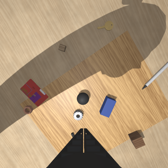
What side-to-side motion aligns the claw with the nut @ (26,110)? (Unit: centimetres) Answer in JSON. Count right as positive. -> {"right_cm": -19.8}
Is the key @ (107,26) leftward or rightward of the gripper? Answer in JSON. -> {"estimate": "right"}
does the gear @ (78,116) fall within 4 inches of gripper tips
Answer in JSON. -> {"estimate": false}
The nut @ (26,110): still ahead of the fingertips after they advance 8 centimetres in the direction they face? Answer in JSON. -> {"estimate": true}
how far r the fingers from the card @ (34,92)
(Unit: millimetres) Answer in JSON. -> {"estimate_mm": 269}
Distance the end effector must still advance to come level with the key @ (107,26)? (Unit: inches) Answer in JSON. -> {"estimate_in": 8.1}
